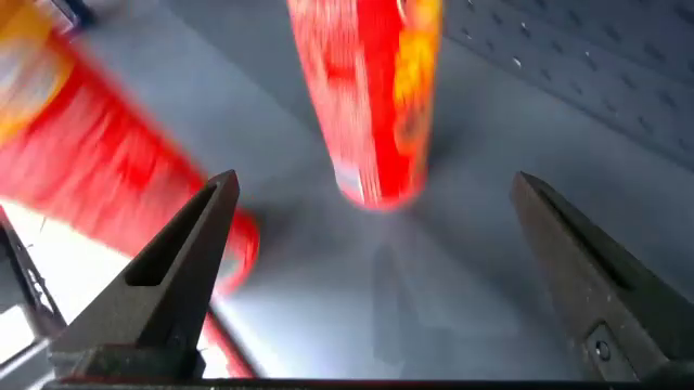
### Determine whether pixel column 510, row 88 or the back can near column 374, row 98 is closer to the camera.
back can near column 374, row 98

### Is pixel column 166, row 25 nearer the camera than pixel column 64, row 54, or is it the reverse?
pixel column 64, row 54

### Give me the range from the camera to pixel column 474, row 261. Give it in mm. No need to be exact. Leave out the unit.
219

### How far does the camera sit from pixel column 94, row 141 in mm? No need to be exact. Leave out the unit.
120

